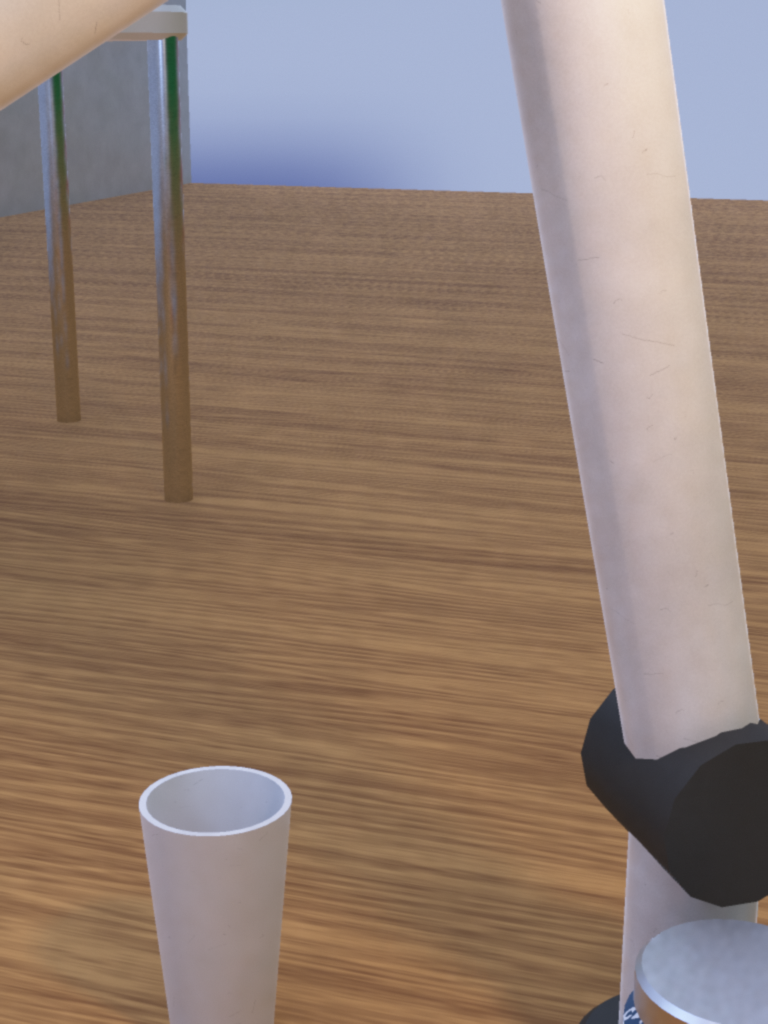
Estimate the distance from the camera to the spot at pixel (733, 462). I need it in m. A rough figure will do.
1.7
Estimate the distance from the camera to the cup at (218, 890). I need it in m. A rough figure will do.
0.6
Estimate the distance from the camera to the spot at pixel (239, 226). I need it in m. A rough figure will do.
3.9
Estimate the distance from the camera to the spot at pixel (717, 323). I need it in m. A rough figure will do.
2.5
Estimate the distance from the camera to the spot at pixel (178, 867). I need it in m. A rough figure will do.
0.6
